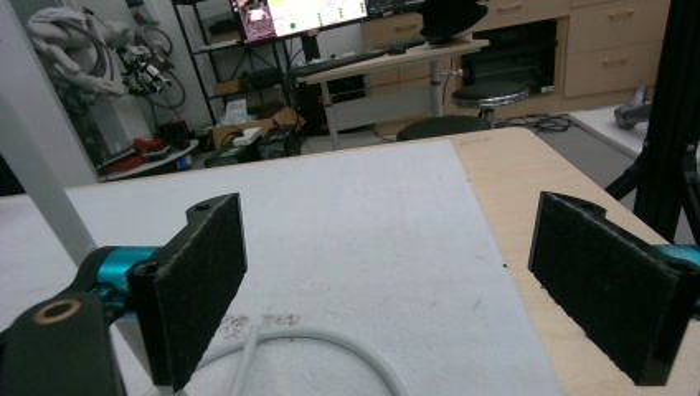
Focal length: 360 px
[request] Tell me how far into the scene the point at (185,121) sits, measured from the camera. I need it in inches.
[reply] ~131.1 in.
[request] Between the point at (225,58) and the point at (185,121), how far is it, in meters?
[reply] ~0.691 m.
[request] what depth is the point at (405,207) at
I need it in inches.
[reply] ~12.1 in.
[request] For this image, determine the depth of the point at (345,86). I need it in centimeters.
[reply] ~282.4 cm.
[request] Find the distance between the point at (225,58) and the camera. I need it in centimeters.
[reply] ~333.2 cm.
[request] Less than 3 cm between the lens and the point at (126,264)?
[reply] No.
